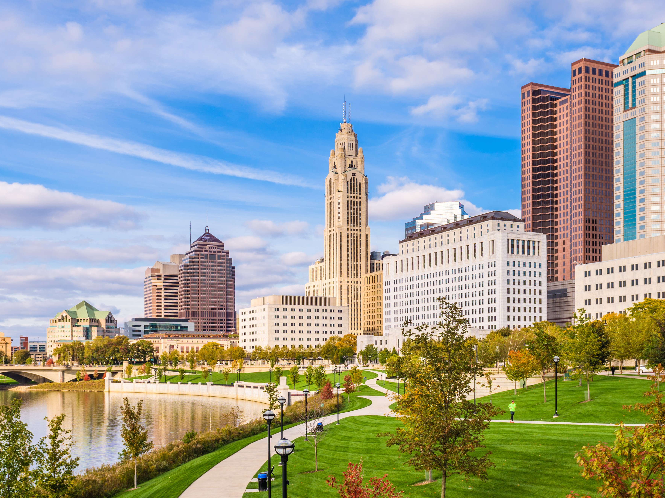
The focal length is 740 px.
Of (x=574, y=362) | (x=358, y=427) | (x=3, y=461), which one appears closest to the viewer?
(x=3, y=461)

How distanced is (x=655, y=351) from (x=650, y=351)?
0.95 m

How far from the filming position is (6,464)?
30276 millimetres

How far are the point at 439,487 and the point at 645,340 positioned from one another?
163 ft

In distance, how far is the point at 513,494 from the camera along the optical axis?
28.5 m

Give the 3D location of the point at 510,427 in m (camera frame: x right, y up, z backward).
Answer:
(11.07, -11.12, -46.43)

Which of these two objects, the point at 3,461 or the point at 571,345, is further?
the point at 571,345

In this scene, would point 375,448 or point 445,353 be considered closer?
point 445,353

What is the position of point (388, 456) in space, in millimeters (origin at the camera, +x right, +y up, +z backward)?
(3090, -11549, -41709)

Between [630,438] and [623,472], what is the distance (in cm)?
75

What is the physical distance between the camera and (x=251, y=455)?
49777 millimetres

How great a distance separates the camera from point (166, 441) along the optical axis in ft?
261

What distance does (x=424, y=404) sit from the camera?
96.0 ft

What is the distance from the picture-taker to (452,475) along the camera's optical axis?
33651 millimetres

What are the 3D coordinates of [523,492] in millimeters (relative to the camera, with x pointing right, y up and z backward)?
(7232, -9220, -28418)

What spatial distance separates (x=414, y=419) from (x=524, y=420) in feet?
87.2

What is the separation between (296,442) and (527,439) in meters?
18.6

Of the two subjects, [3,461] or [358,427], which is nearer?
[3,461]

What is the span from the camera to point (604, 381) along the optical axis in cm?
7545

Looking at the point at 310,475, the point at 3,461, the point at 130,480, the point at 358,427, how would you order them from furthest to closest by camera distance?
the point at 358,427 → the point at 130,480 → the point at 310,475 → the point at 3,461

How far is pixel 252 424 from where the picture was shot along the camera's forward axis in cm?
6915

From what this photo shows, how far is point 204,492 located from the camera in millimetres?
37664

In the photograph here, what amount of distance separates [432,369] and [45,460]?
19.1 meters
